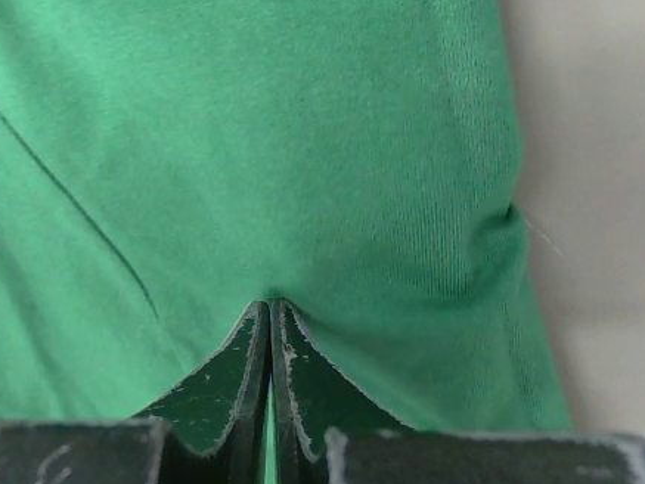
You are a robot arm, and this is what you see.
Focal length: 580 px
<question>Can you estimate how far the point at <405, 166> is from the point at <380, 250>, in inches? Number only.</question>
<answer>0.8</answer>
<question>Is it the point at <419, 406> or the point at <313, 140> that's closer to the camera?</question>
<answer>point at <313, 140></answer>
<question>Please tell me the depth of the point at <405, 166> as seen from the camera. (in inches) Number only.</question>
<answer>4.7</answer>
